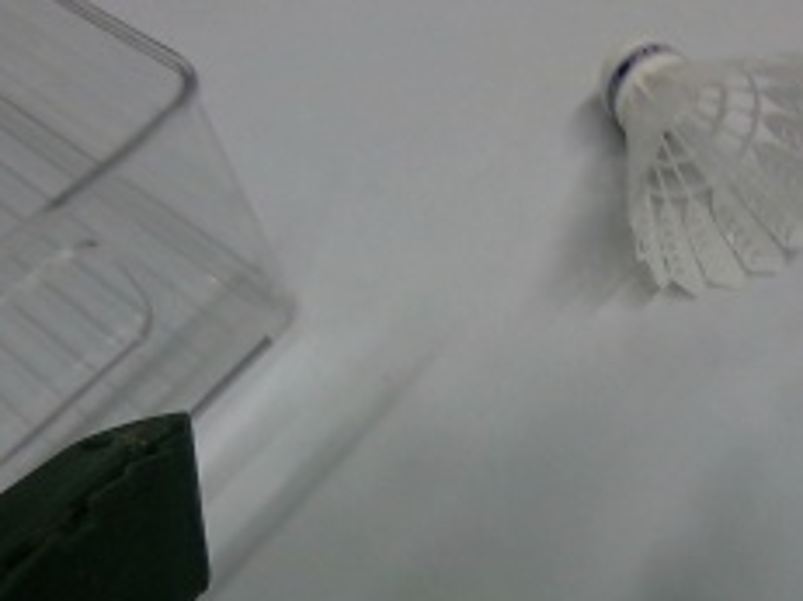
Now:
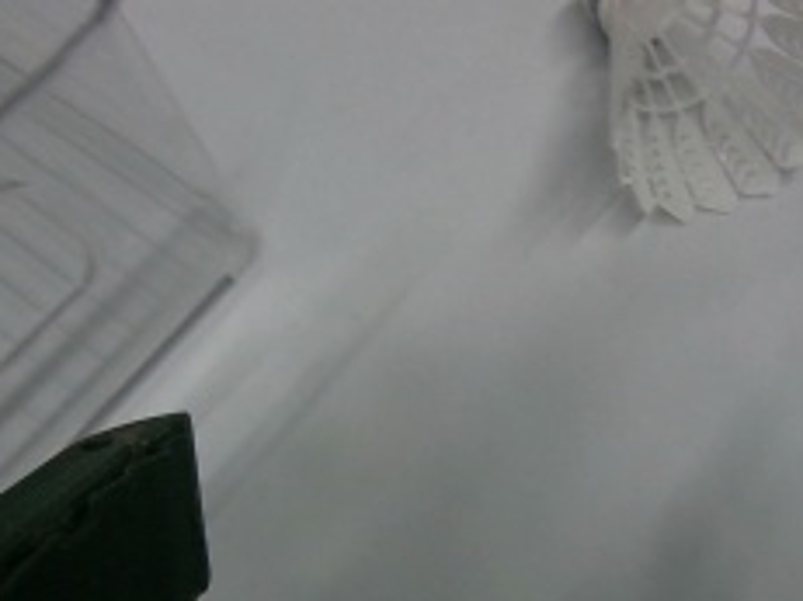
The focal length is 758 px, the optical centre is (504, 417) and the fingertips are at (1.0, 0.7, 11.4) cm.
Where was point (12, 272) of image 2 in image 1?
[67, 333]
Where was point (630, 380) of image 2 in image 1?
[645, 440]
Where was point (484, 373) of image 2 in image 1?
[506, 431]
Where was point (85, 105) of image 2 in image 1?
[147, 183]
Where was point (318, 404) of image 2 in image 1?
[347, 458]
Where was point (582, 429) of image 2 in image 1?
[597, 484]
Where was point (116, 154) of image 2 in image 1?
[176, 224]
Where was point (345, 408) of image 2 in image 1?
[373, 462]
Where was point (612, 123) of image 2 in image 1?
[629, 205]
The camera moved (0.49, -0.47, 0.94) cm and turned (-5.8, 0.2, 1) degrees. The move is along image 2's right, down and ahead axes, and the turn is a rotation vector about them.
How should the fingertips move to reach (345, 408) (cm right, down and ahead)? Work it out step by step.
Match in image 1: (373, 462)
Lens distortion: small
Without the rotation = (373, 462) rotated by (5.8, -0.2, -1) degrees = (371, 388)
Parallax in x = 371 - 345 = 26 px
Pixels from centre = 371 - 504 = -133 px
Depth = (focal length * move right - pixels from centre * move ahead) / parallax = (758 * 0.49 - (-133) * 0.94) / 26 = (371.42 - (-125.02)) / 26 = 496.44 / 26 = 19.1 cm
Right of the camera = (x - centre x) * depth / focal length = (345 - 504) * 19.1 / 758 = -4.0 cm
Down from the camera = (y - centre y) * depth / focal length = (408 - 417) * 19.1 / 758 = -0.2 cm
From the fingertips = (right, down, depth) - fingertips = (-4.0, -0.2, 19.1) - (1.0, 0.7, 11.4) = (-5.0, -0.9, 7.7) cm
Would closing now pinch that exact spot? no
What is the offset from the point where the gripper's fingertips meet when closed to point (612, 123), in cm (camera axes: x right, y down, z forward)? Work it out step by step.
Match in image 1: (629, 205)
Lens distortion: small, but the point shifts too little to triangulate reliably
Depth by eye: about 18.3 cm
Right of the camera = (x - centre x) * depth / focal length = (612 - 504) * 18.3 / 758 = 2.6 cm
Down from the camera = (y - centre y) * depth / focal length = (123 - 417) * 18.3 / 758 = -7.1 cm
From the fingertips = (right, down, depth) - fingertips = (2.6, -7.1, 18.3) - (1.0, 0.7, 11.4) = (1.6, -7.8, 6.9) cm
Would closing now pinch that exact spot? no
